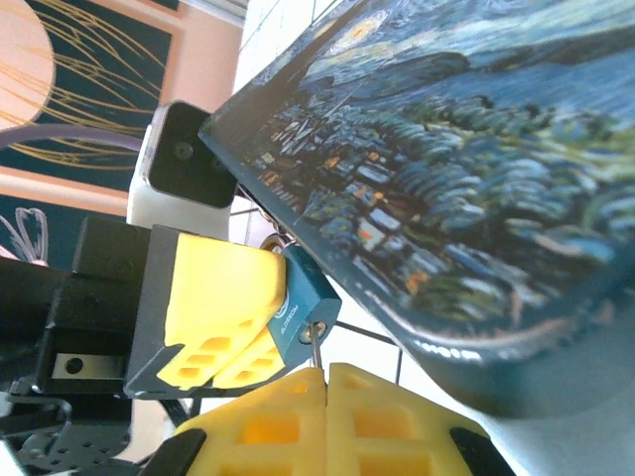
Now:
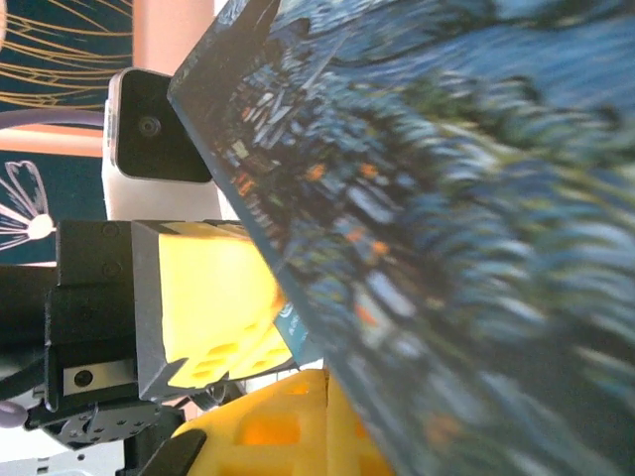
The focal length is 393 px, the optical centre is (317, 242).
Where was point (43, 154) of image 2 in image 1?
[52, 204]
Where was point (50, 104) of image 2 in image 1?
[69, 162]
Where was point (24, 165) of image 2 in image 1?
[33, 212]
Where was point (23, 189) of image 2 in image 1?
[27, 235]
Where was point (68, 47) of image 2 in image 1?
[99, 117]
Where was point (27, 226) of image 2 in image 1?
hidden
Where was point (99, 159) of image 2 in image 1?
[104, 214]
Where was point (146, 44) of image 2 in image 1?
hidden
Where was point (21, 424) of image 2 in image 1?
out of view
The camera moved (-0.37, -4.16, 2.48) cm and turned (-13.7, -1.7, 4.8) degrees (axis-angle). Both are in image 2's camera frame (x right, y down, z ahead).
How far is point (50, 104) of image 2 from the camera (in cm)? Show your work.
Match in image 1: (69, 162)
Lens distortion: small
With the camera's turn undone = (69, 162) rotated by (13.7, 1.7, -4.8) degrees = (57, 83)
Shift in y = 83 - 104 = -21 px
Pixels from centre = 83 - 242 = -159 px
Depth = (focal length * move down - pixels from centre * move ahead) / shift = (393 * (-4.16) - (-159) * 2.48) / (-21) = (-1634.88 - (-394.32)) / (-21) = -1240.56 / (-21) = 59.1 cm
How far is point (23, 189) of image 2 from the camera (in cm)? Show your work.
Match in image 1: (27, 235)
Lens distortion: small
With the camera's turn undone = (27, 235) rotated by (13.7, 1.7, -4.8) degrees = (34, 164)
Shift in y = 164 - 189 = -25 px
Pixels from centre = 164 - 242 = -78 px
Depth = (focal length * move down - pixels from centre * move ahead) / shift = (393 * (-4.16) - (-78) * 2.48) / (-25) = (-1634.88 - (-193.44)) / (-25) = -1441.44 / (-25) = 57.7 cm
